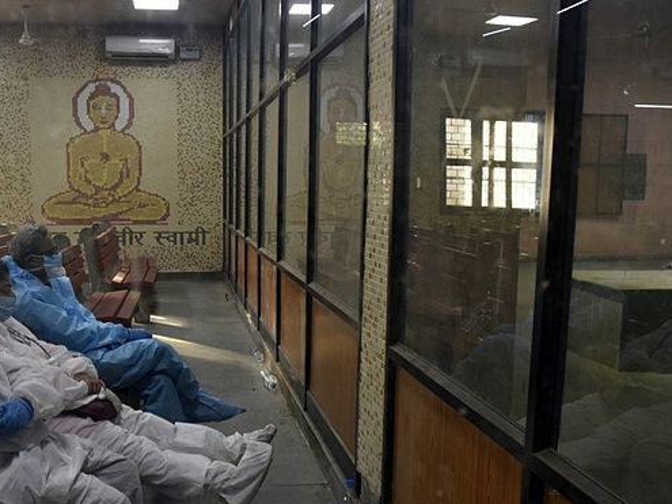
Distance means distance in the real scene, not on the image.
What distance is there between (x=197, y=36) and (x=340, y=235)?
30.6ft

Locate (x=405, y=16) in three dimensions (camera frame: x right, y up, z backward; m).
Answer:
(0.26, 0.94, -3.34)

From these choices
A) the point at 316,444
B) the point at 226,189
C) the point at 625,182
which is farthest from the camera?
the point at 226,189

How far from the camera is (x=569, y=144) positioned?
6.80 ft

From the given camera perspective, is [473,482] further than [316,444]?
No

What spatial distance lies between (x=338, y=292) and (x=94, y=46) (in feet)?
32.1

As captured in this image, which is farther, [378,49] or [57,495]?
[378,49]

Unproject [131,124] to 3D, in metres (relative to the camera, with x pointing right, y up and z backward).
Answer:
(-3.42, 2.10, -13.11)

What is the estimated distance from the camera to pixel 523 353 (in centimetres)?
278

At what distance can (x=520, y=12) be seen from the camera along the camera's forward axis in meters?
3.09

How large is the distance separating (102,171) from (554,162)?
39.2 ft

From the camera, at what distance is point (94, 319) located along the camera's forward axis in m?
4.61

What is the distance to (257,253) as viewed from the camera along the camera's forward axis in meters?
8.43

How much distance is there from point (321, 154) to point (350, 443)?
77.7 inches

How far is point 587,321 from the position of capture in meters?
2.29

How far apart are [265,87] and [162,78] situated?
611 centimetres

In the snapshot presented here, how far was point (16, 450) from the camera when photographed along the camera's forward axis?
2703 millimetres

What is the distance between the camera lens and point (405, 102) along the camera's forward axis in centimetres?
339

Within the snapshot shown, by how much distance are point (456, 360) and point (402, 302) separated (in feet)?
1.39

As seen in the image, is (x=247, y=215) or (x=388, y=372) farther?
(x=247, y=215)

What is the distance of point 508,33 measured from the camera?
3187 millimetres

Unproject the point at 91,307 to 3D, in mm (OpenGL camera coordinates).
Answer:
(-1929, -438, -6113)

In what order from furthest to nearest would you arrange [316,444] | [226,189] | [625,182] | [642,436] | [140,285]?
[226,189], [140,285], [316,444], [625,182], [642,436]
